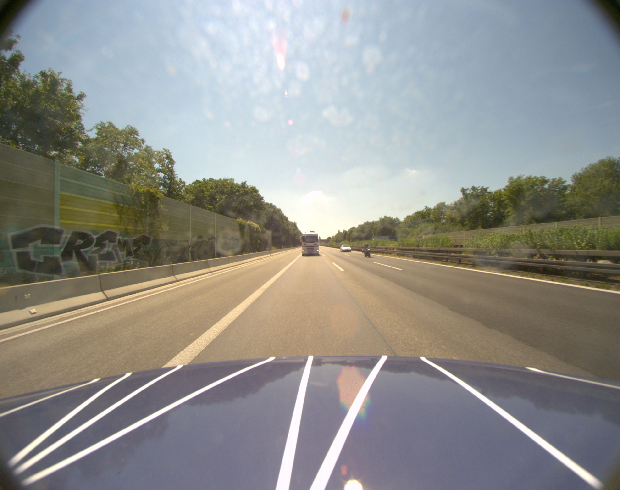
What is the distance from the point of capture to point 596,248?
315 inches

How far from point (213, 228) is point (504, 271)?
66.4 feet

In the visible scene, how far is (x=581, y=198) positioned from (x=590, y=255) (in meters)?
33.2

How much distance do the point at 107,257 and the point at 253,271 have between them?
23.9ft

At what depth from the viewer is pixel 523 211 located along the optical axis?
35664 millimetres

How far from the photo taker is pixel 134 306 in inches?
260

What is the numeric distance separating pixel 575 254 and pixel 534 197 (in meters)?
35.7

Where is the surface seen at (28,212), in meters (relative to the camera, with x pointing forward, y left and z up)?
(6.72, 8.74, 1.06)

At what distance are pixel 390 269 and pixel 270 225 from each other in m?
53.0

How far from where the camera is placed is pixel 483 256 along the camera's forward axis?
13729mm

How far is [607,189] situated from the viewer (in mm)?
26457

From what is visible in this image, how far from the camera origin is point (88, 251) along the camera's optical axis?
27.8ft

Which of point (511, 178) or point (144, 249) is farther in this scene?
point (511, 178)

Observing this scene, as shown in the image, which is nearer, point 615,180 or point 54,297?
point 54,297

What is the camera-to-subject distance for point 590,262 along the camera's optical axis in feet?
27.7

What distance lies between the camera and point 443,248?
632 inches

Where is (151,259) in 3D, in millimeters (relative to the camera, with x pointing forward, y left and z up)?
(11759, 8628, -637)

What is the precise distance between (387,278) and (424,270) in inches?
176

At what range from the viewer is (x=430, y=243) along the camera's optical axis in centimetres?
1861

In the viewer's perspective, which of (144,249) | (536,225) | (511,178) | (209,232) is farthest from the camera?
(511,178)

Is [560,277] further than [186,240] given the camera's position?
No

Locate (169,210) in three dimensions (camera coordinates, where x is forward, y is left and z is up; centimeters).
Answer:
(1323, 863, 224)

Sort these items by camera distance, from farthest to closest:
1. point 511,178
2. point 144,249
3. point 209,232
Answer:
point 511,178 > point 209,232 > point 144,249
